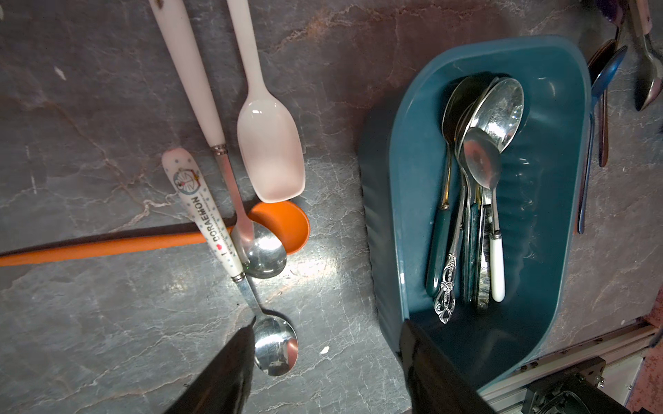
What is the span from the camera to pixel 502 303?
0.244m

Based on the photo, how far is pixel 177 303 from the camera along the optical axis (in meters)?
0.162

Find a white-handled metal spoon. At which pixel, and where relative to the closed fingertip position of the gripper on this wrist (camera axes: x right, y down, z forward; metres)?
(230,180), offset (-0.062, -0.065, 0.051)

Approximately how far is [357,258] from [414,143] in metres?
0.103

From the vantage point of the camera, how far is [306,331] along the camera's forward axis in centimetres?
20.3

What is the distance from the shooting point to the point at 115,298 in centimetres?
14.8

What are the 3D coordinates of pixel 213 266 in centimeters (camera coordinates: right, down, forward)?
(-8.2, 4.1, 16.4)

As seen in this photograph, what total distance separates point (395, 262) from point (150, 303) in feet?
0.534

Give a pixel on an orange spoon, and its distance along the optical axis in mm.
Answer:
(280, 221), 161 mm

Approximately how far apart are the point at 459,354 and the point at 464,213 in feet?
0.402

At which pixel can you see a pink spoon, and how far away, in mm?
[268, 150], 147 mm

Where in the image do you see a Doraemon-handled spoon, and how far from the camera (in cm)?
(208,214), 13.5 cm

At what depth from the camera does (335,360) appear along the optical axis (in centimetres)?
22.1

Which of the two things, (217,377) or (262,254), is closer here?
(217,377)

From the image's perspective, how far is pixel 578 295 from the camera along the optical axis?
357 millimetres

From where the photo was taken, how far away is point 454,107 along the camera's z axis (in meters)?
0.182

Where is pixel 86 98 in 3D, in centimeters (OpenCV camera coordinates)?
(-12.9, -5.4, 12.3)

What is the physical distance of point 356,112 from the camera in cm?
17.4

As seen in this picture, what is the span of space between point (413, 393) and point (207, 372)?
7.0 centimetres

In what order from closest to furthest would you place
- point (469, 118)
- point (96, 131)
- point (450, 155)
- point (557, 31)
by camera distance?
point (96, 131), point (469, 118), point (450, 155), point (557, 31)
